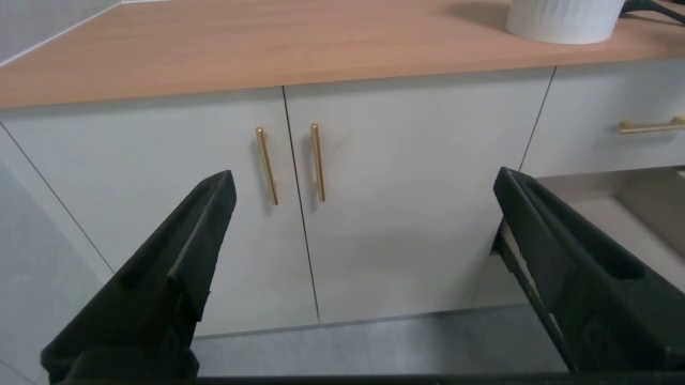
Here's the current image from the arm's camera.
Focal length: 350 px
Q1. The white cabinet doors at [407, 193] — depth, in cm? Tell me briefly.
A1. The camera sees the white cabinet doors at [407, 193] at a depth of 66.0 cm.

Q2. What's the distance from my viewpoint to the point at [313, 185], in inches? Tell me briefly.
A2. From where the picture was taken, the point at [313, 185] is about 24.7 in away.

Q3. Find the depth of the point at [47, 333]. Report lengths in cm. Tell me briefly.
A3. Looking through the camera, the point at [47, 333] is about 57.4 cm away.

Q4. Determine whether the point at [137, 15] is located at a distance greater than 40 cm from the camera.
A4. Yes

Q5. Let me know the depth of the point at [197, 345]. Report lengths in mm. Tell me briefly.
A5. The camera is separated from the point at [197, 345] by 1016 mm.

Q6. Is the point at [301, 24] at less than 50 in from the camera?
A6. Yes

